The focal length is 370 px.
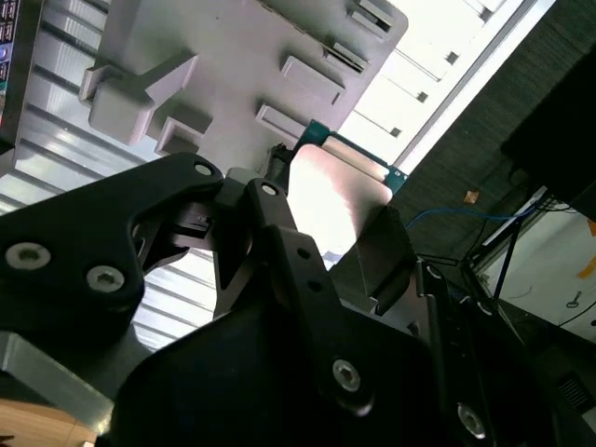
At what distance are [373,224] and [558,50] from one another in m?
1.274

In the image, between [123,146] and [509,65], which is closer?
[123,146]

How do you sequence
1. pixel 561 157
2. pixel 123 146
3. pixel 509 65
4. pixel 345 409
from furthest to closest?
pixel 509 65
pixel 561 157
pixel 123 146
pixel 345 409

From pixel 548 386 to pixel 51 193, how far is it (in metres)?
0.454

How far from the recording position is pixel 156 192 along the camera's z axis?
3.56 inches

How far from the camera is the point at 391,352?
0.082 metres

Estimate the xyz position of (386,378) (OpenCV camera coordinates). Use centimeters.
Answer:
(1.8, 3.1, 7.4)

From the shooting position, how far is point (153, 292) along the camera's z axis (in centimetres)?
47.5

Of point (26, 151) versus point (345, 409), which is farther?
point (26, 151)

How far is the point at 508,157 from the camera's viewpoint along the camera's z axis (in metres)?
1.250

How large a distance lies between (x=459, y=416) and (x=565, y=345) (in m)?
1.998

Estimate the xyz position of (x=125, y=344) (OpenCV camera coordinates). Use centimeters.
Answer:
(-3.0, 2.2, 6.5)

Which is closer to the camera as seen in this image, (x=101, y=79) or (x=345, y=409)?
(x=345, y=409)

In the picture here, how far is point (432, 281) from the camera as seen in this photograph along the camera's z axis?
0.374 ft

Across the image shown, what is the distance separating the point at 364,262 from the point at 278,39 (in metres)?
0.235

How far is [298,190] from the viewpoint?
0.146 m

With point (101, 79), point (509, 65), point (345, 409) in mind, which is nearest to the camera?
point (345, 409)

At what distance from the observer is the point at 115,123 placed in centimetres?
20.6

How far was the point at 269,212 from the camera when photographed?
0.102 meters

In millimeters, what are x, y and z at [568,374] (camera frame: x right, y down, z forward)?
(1143, 644, 1535)

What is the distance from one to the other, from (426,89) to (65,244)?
338mm

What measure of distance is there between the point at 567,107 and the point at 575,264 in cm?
61.8

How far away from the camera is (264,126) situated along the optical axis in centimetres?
33.7
